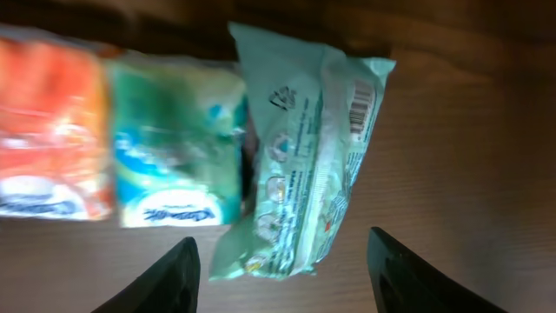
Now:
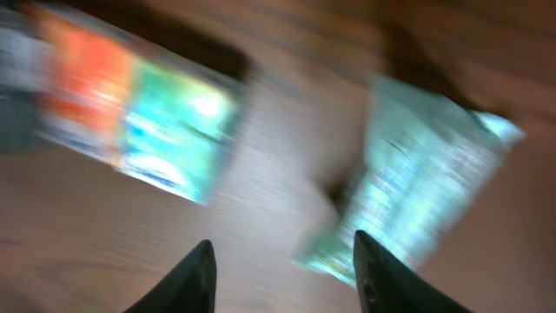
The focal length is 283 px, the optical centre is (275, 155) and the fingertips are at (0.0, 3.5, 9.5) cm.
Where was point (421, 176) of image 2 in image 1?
[325, 137]
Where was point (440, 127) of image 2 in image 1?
[328, 78]
